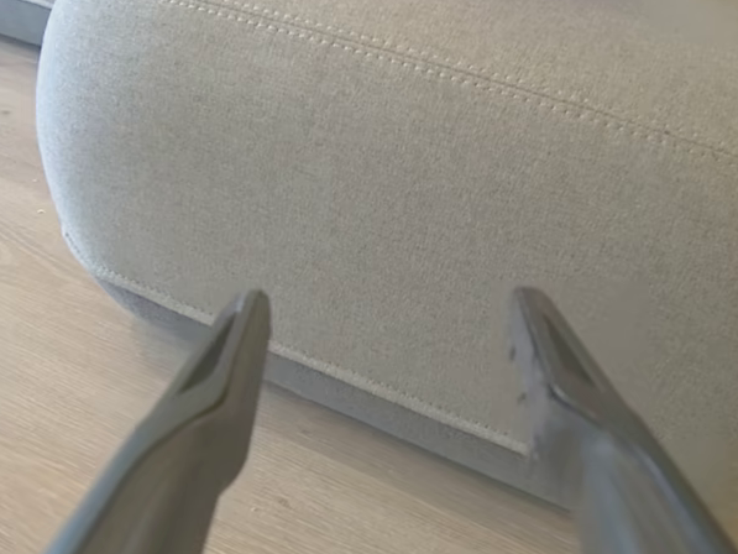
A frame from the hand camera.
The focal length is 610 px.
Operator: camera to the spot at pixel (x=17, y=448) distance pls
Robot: Roughly 48.2 centimeters.
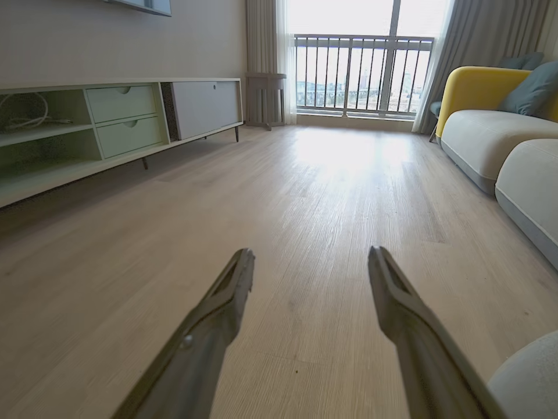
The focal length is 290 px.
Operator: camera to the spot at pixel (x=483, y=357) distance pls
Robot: Roughly 57.0 centimeters.
